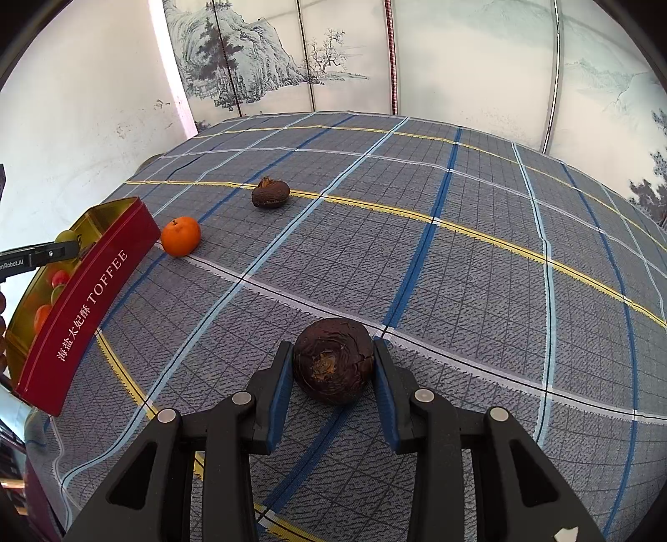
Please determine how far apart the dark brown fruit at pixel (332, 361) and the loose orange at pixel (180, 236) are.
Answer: 6.6 in.
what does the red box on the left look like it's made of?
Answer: it looks like it's made of cardboard.
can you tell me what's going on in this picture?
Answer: a black gripper is at a round dark brown item on a grey plaid cloth, with another brown item, a small orange fruit and a red toffee box of fruit further back.
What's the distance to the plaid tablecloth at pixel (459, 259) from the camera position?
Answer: 6.5 in.
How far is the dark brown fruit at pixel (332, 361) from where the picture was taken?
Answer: 3.9 in.
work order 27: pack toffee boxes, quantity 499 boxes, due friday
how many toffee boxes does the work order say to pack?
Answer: 499 boxes
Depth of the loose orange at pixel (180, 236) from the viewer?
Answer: 7.3 in.
